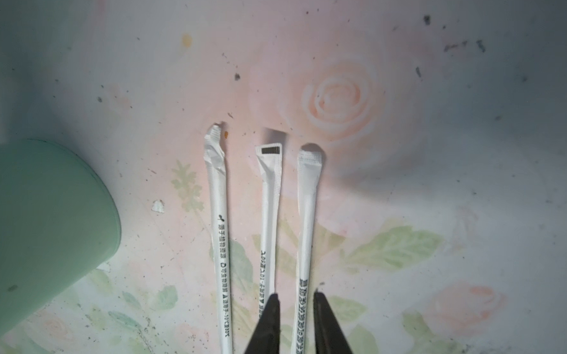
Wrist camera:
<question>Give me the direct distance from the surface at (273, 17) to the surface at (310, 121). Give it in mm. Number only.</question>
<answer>51</answer>
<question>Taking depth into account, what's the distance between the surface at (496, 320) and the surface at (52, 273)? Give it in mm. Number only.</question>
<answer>282</answer>
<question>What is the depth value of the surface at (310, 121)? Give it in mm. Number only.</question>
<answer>121</answer>
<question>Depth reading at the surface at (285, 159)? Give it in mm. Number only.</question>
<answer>131</answer>
